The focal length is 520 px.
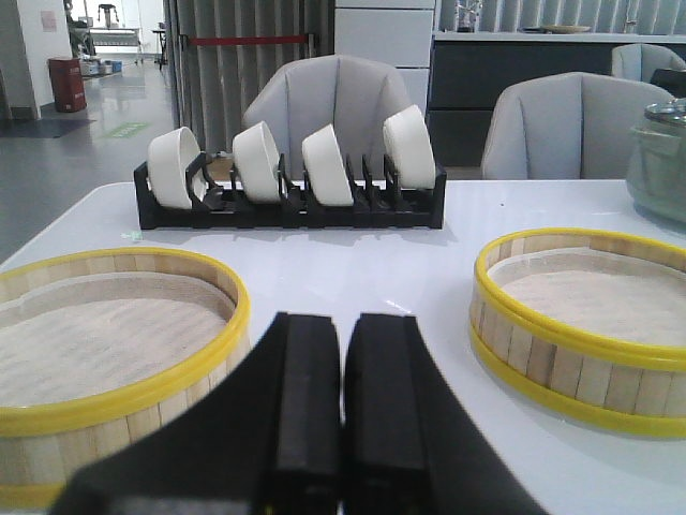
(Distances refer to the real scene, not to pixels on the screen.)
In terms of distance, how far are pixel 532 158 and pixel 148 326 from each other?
87.7cm

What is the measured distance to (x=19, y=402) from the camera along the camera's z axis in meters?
0.348

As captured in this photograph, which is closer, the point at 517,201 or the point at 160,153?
the point at 160,153

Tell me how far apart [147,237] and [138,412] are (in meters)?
0.411

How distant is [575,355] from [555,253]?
195mm

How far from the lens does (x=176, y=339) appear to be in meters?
0.424

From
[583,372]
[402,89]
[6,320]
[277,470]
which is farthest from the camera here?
[402,89]

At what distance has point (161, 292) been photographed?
48.3cm

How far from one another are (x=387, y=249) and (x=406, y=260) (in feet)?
0.115

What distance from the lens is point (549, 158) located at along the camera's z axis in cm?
109.3

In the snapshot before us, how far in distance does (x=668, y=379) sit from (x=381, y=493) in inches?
13.65

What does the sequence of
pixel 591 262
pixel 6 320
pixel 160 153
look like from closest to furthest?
pixel 6 320, pixel 591 262, pixel 160 153

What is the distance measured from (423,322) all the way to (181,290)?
227 millimetres

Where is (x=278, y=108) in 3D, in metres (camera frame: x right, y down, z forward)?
(-0.188, -0.356, 1.502)

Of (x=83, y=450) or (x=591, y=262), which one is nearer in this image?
(x=83, y=450)

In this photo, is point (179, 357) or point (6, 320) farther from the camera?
point (6, 320)

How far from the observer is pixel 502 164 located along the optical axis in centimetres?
101.4

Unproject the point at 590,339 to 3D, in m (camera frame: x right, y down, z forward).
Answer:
(0.164, 0.070, 0.352)

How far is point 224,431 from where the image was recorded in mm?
74

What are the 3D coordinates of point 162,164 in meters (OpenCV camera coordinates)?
(-0.233, -0.088, 0.676)

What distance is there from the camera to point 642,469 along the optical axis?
338mm

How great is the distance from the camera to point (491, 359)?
421 millimetres

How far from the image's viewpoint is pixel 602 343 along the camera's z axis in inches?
13.72
